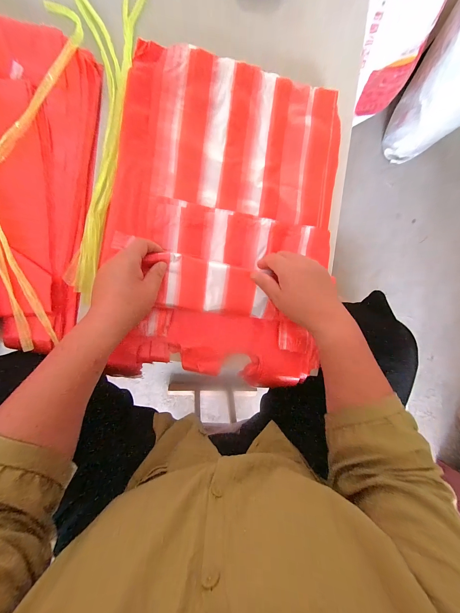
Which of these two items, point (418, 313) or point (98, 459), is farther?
point (418, 313)

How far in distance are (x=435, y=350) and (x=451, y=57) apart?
0.976 metres

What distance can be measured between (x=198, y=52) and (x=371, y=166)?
2.931 ft

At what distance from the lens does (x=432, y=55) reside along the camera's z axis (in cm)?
72.0

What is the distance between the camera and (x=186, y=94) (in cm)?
35.3

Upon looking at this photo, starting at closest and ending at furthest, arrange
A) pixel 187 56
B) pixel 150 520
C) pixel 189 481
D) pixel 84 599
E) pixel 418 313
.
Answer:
1. pixel 84 599
2. pixel 150 520
3. pixel 189 481
4. pixel 187 56
5. pixel 418 313

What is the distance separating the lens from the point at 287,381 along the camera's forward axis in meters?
0.409

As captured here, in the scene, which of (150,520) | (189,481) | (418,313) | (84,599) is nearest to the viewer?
(84,599)

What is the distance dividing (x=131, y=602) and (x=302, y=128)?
61.3cm

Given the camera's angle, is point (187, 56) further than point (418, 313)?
No

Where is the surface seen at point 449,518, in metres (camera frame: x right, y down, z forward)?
(0.218, 0.210, 0.219)

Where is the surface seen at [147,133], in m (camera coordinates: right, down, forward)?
(-0.130, -0.271, 0.348)

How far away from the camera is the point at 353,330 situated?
29.5 cm

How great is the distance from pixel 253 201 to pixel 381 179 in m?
0.897

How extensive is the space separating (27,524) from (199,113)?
1.846 ft

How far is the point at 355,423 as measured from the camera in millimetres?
282

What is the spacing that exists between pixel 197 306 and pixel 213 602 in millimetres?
312

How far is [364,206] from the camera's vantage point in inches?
37.41

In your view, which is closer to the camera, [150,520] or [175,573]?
[175,573]

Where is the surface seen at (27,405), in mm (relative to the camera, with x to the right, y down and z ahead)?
(-217, 107, 238)

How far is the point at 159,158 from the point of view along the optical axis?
1.163ft

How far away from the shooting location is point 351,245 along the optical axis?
94.9 cm

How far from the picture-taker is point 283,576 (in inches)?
7.58
